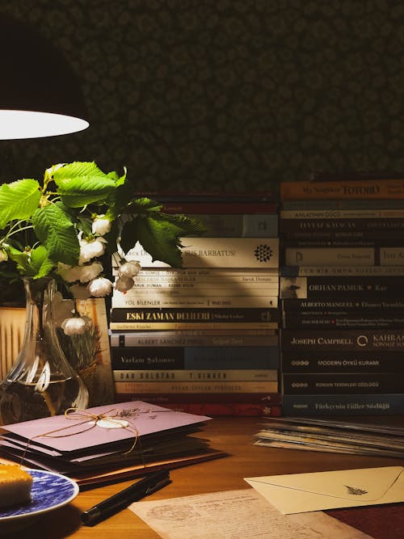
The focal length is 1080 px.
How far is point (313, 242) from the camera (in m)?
1.309
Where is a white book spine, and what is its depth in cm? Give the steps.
Pixel: (191, 301)
Edges: (111, 300), (276, 301)
Apparent size = sqrt((276 - 111)^2 + (301 - 300)^2) = 165 px
True size: about 19.7 cm
Distance = focal length * true size / apparent size = 1080 * 19.7 / 165 = 128.9 cm
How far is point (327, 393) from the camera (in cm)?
128.4
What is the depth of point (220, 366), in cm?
128.3
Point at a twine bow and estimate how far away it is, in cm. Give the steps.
Pixel: (89, 426)
Edges: (29, 439), (134, 426)
Apparent size = sqrt((134 - 29)^2 + (439 - 426)^2) = 106 px
True size: about 11.1 cm
Distance = focal length * true size / apparent size = 1080 * 11.1 / 106 = 113.1 cm
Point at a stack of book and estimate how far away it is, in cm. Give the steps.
Pixel: (205, 314)
Edges: (174, 408), (242, 196)
Apparent size = sqrt((242 - 174)^2 + (408 - 196)^2) = 223 px
True size: about 26.6 cm
Distance = focal length * true size / apparent size = 1080 * 26.6 / 223 = 128.8 cm
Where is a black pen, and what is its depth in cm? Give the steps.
Pixel: (126, 497)
Edges: (82, 521), (169, 473)
Apparent size = sqrt((169 - 82)^2 + (521 - 473)^2) = 99 px
True size: about 9.1 cm
Distance = focal length * true size / apparent size = 1080 * 9.1 / 99 = 99.3 cm
